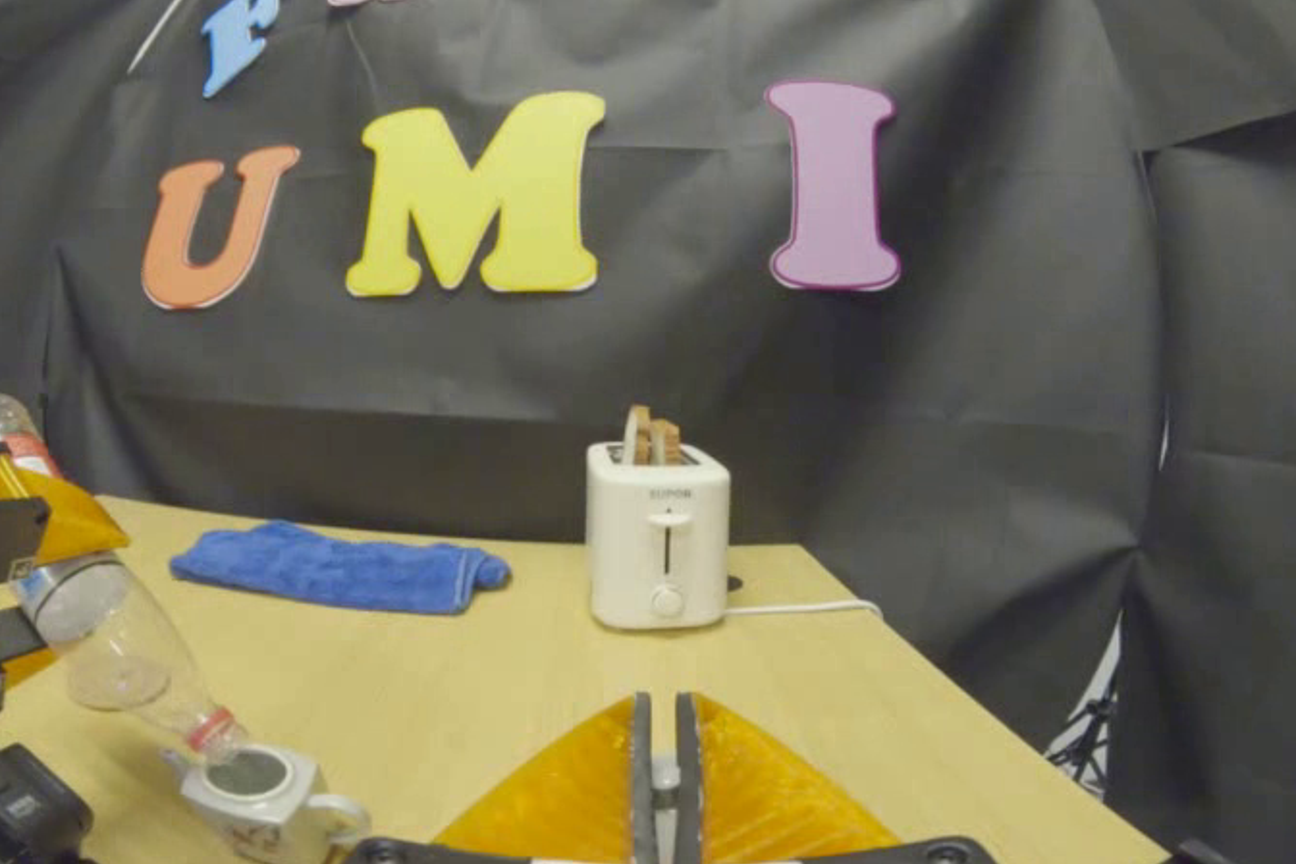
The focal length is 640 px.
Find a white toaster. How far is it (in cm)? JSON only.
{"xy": [656, 535], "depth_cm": 53.5}
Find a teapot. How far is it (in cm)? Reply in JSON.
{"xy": [265, 803], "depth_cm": 18.5}
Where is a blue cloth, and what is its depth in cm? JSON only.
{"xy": [340, 566], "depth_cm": 60.3}
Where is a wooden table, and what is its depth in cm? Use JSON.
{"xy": [475, 677], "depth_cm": 44.4}
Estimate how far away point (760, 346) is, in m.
0.714
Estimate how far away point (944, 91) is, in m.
0.584
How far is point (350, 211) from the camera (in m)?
0.717
